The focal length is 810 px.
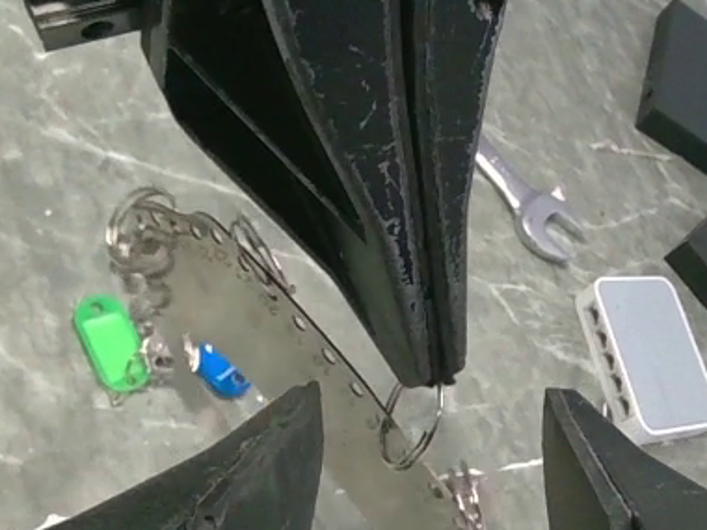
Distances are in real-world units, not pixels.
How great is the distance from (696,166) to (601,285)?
0.201 meters

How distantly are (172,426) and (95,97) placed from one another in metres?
0.181

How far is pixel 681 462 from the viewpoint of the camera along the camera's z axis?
1.540 ft

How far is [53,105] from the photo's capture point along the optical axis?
0.432m

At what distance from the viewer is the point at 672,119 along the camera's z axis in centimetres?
59.8

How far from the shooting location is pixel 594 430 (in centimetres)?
11.1

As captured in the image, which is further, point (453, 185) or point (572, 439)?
point (453, 185)

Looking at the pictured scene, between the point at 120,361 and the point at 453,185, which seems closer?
the point at 453,185

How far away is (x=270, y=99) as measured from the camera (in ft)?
0.492

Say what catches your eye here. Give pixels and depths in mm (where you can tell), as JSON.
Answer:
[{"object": "green-tagged key", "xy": [103, 337], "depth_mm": 375}, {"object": "small wire ring", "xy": [387, 441]}, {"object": "blue-tagged key", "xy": [218, 371]}]

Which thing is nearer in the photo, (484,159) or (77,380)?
(77,380)

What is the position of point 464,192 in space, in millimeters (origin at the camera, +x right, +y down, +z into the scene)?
(20, -13, 141)

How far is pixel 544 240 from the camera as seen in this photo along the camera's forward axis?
509mm

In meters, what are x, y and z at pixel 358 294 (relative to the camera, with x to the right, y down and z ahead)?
(0.001, 0.006, 0.166)

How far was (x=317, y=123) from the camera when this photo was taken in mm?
125

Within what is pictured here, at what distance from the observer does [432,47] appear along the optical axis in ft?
0.406

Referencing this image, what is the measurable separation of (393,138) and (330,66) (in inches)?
0.68

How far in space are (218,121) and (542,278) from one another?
1.200 feet
